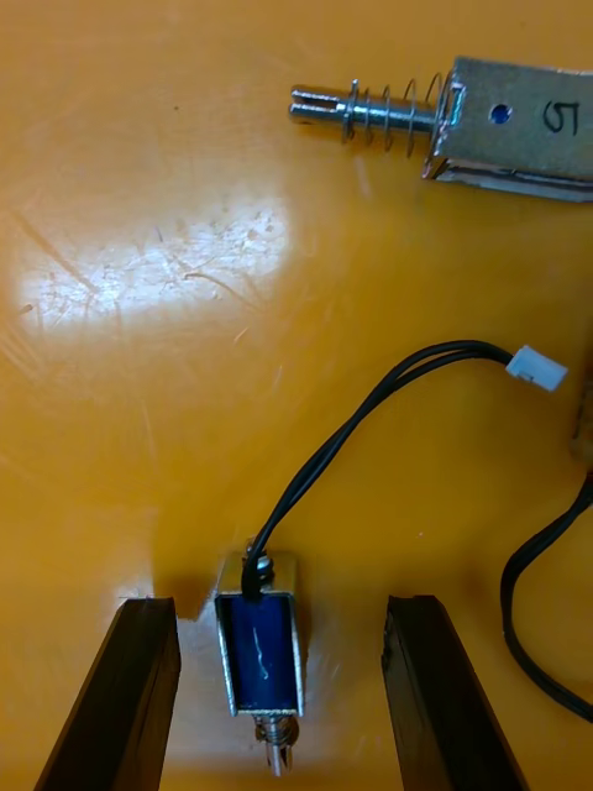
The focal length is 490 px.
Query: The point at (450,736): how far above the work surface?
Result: 3.3 centimeters
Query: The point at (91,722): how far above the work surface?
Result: 3.5 centimeters
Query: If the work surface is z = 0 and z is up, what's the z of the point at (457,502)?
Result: 0.0 centimeters
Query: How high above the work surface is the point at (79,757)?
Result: 4.0 centimeters
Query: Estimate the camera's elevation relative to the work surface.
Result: 9.2 centimeters
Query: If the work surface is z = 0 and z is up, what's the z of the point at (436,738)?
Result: 3.4 centimeters
